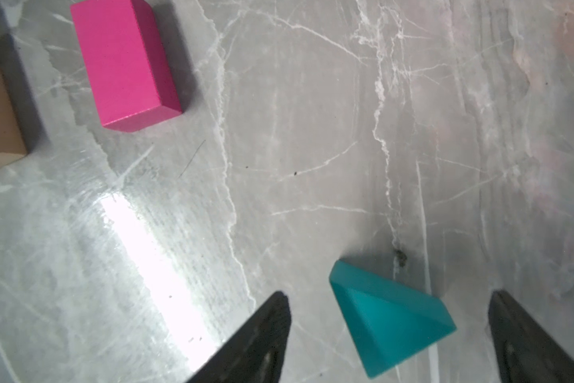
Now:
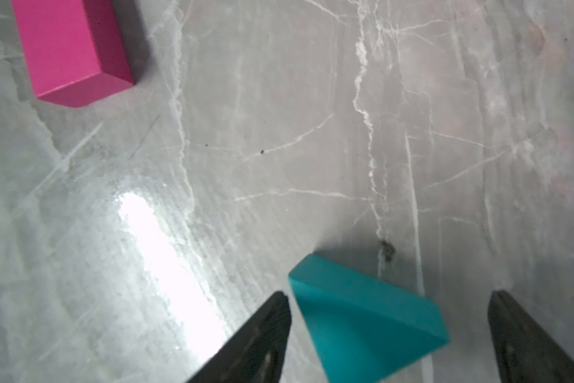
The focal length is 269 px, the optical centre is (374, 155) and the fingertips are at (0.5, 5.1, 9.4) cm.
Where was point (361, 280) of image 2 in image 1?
[380, 282]
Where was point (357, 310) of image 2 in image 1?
[383, 306]
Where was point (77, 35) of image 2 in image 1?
[139, 72]
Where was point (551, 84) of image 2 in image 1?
[535, 120]
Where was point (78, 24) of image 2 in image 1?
[139, 63]
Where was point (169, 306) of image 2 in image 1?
[214, 306]
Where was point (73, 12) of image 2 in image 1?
[135, 53]
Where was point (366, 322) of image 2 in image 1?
[390, 316]
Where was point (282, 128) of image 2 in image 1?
[312, 153]
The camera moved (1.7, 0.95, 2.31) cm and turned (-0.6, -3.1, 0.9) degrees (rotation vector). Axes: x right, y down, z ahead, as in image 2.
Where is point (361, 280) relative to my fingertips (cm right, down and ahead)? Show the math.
In image 1: (380, 282)
Lens distortion: small
Without the rotation = (380, 282) rotated by (0.6, 3.1, -0.9) degrees = (396, 279)
Shift in x = 396 − 361 = 35 px
Pixels from centre = 396 − 374 = 22 px
Depth = (focal length × move right − pixels from centre × move ahead) ÷ shift = (269 × 1.7 − 22 × 2.31) ÷ 35 = (457.3 − 50.82) ÷ 35 = 406.48 ÷ 35 = 11.6 cm
Right of the camera ≈ -0.6 cm
Down from the camera ≈ 5.0 cm
From the fingertips = (right, down, depth) − fingertips = (-0.6, 5.0, 11.6) − (0.5, 5.1, 9.4) = (-1.1, -0.1, 2.2) cm
Would the fingertips close on that exact spot? no
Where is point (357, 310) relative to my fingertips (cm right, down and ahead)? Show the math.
In image 1: (383, 306)
Lens distortion: small
Without the rotation = (383, 306) rotated by (0.6, 3.1, -0.9) degrees = (400, 303)
Shift in x = 400 − 357 = 43 px
Pixels from centre = 400 − 374 = 26 px
Depth = (focal length × move right − pixels from centre × move ahead) ÷ shift = (269 × 1.7 − 26 × 2.31) ÷ 43 = (457.3 − 60.06) ÷ 43 = 397.24 ÷ 43 = 9.2 cm
Right of the camera ≈ -0.6 cm
Down from the camera ≈ 4.9 cm
From the fingertips = (right, down, depth) − fingertips = (-0.6, 4.9, 9.2) − (0.5, 5.1, 9.4) = (-1.1, -0.2, -0.2) cm
Would the fingertips close on that exact spot? yes
